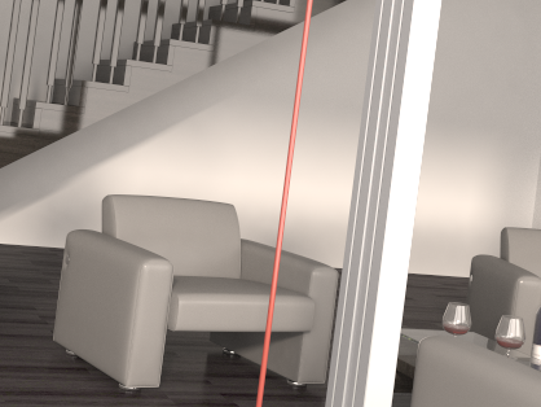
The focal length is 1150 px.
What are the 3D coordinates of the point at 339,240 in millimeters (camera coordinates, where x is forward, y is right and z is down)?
(9439, 570, 299)

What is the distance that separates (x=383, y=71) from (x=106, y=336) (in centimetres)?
289

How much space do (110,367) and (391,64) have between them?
2894mm

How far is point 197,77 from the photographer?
8.86 metres

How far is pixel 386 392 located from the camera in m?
2.06

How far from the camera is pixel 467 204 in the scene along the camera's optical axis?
9831 millimetres

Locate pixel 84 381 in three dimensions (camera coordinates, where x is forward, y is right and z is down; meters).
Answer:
(4.71, -0.74, 0.71)

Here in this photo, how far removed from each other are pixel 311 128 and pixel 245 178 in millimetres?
678

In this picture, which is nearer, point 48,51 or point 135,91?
point 135,91

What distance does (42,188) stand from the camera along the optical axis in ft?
28.0

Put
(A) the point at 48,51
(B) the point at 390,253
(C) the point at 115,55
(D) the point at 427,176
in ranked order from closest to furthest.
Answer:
(B) the point at 390,253, (C) the point at 115,55, (A) the point at 48,51, (D) the point at 427,176

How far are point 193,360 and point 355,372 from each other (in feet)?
10.8

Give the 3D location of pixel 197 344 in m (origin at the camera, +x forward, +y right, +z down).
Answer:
(5.71, -0.35, 0.68)

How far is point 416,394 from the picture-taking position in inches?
139

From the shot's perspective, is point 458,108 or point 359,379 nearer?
point 359,379

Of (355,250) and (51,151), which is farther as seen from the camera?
(51,151)

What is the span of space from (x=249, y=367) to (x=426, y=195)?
4.65m

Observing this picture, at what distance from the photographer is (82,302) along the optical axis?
497cm

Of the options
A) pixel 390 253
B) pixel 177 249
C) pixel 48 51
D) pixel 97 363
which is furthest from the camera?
pixel 48 51

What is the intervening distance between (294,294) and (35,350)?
1.19m

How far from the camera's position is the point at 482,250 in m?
9.93

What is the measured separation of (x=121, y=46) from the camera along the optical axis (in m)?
8.63

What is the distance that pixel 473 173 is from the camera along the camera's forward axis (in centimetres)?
982
